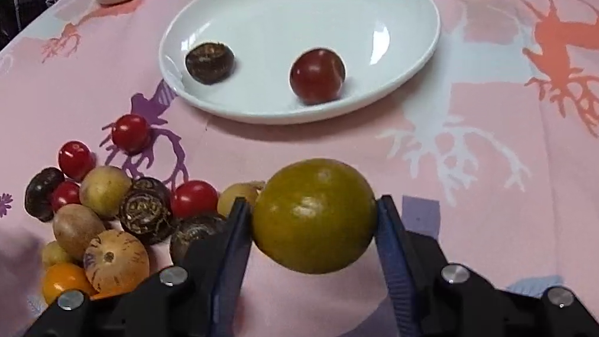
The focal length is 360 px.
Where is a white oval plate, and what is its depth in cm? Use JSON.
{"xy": [380, 1], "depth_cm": 36.3}
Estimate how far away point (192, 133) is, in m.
0.274
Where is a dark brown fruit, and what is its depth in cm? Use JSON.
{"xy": [210, 62], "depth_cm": 29.2}
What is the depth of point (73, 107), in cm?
31.5
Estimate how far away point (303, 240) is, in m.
0.099
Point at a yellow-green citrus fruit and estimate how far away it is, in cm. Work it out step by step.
Position in the image: (314, 216)
Edge pixels: (253, 211), (375, 220)
Size in the image = sqrt((375 - 253)**2 + (220 - 211)**2) = 122 px
True size ~ 3.7 cm
Depth = focal length * true size / size in the image = 360 * 3.7 / 122 = 10.9 cm
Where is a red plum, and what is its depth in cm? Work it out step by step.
Position in the image: (318, 76)
Edge pixels: (290, 83), (345, 69)
Size in the image = sqrt((345 - 290)**2 + (83 - 69)**2) = 57 px
True size ~ 4.1 cm
Depth = focal length * true size / size in the image = 360 * 4.1 / 57 = 25.9 cm
